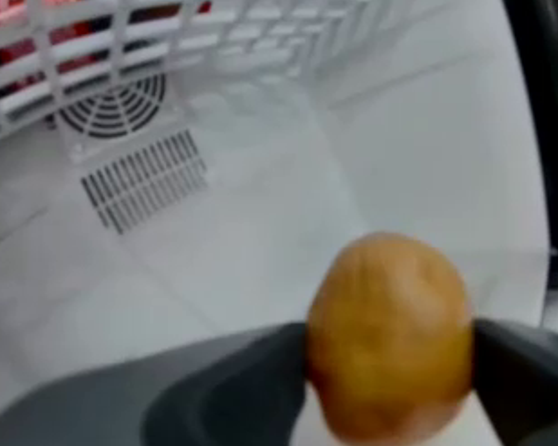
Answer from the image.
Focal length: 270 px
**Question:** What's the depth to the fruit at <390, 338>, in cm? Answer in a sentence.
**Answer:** The camera is separated from the fruit at <390, 338> by 7.4 cm.

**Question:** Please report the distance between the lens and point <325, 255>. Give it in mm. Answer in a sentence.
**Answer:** Point <325, 255> appears at a camera distance of 289 mm.

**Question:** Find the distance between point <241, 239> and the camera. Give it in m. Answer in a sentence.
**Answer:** Measured from the camera, point <241, 239> is 0.245 m away.

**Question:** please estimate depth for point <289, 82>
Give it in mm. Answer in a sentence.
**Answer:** The depth of point <289, 82> is 261 mm.

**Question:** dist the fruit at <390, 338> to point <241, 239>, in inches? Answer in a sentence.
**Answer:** The distance of the fruit at <390, 338> from point <241, 239> is about 7.2 in.

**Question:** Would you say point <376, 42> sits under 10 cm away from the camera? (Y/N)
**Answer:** N

